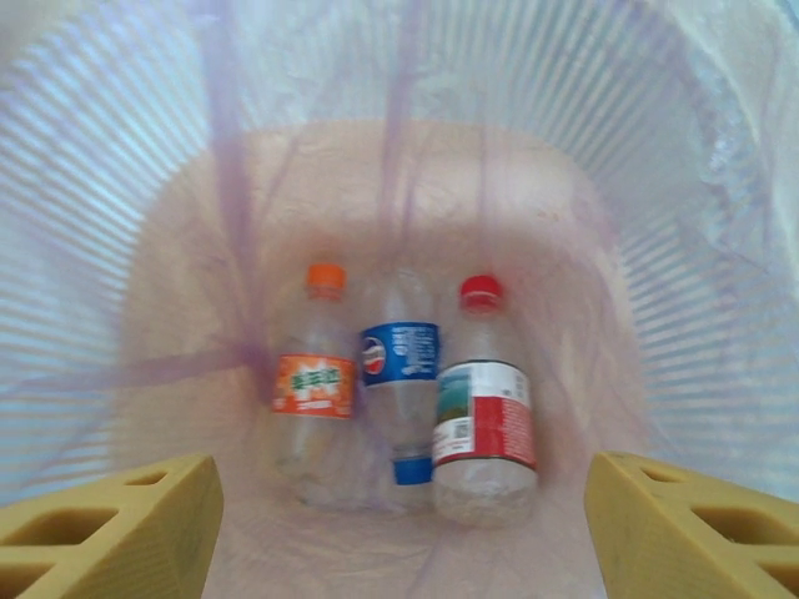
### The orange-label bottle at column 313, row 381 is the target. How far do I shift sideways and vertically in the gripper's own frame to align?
2.4 inches to the left, 5.2 inches down

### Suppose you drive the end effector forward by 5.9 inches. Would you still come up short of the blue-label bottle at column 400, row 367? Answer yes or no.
yes

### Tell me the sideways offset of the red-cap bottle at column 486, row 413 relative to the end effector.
2.0 inches to the right

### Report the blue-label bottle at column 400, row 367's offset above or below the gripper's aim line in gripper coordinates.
4.9 inches down

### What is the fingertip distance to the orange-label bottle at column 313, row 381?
10.1 inches

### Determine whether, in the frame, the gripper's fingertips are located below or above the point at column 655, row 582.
above

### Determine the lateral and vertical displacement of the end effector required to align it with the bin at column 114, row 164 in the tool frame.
4.3 inches to the left, 1.4 inches up

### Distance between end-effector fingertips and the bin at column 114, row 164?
6.6 inches

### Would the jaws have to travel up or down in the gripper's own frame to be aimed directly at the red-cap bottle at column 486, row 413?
down

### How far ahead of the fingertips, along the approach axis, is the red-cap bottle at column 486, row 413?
6.7 inches

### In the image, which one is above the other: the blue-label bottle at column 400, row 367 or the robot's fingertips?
the blue-label bottle at column 400, row 367

